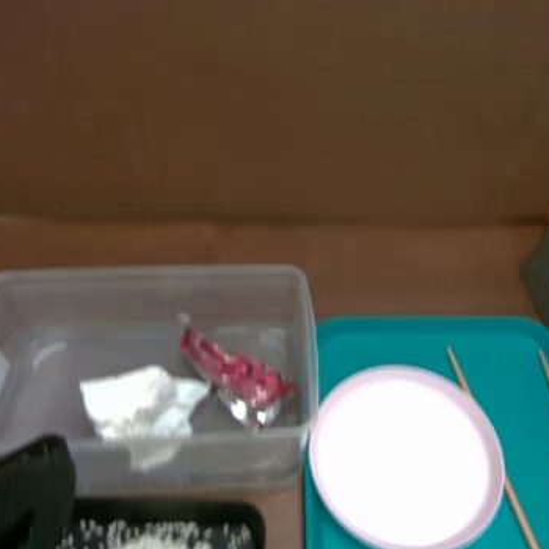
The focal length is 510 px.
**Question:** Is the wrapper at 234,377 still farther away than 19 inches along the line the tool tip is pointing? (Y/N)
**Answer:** N.

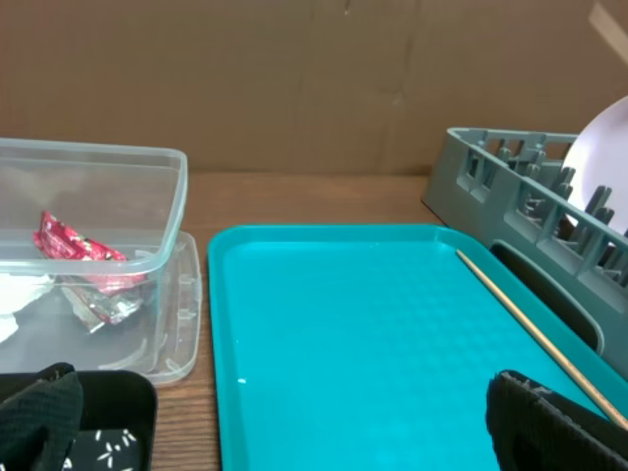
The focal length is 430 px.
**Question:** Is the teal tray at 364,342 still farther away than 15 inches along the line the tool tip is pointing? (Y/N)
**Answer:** N.

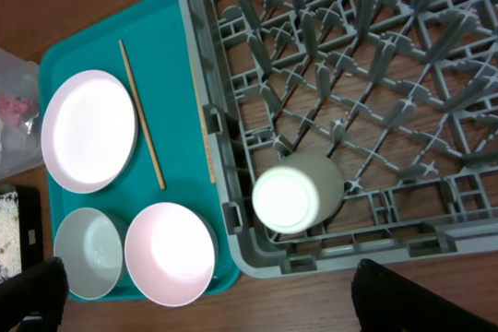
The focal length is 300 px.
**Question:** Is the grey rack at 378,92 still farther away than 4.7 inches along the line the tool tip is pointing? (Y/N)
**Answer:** Y.

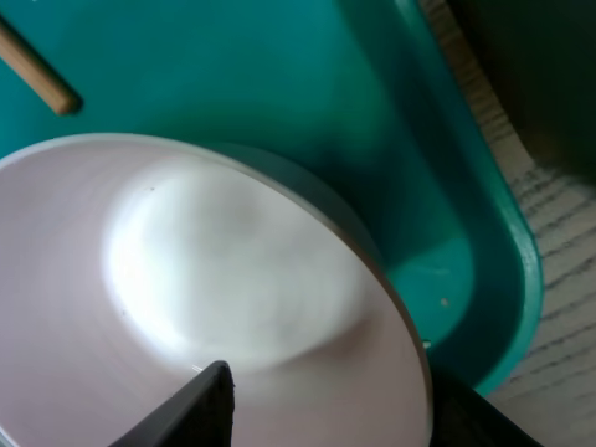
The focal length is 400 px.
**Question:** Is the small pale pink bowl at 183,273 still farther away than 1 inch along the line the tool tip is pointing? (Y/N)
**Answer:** Y.

